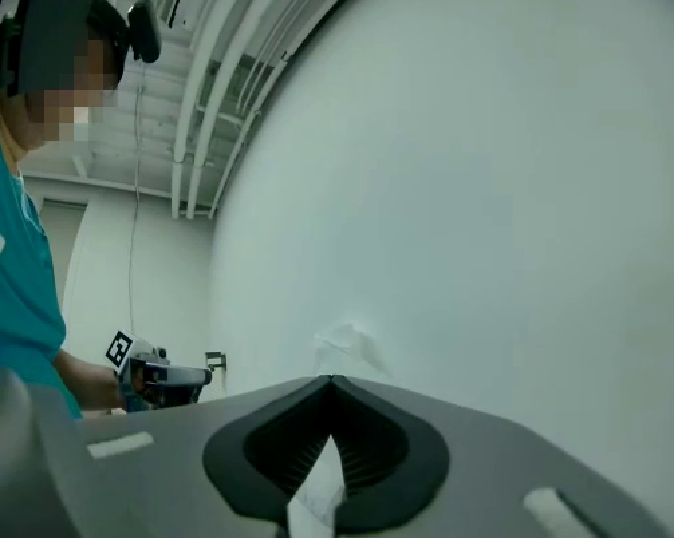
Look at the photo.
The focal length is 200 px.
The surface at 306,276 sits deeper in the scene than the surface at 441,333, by 22.8 centimetres.
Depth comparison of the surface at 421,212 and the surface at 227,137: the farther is the surface at 227,137.
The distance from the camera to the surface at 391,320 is 24.5 centimetres.
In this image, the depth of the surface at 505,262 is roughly 15.5 centimetres.
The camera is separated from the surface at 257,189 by 86.1 centimetres.
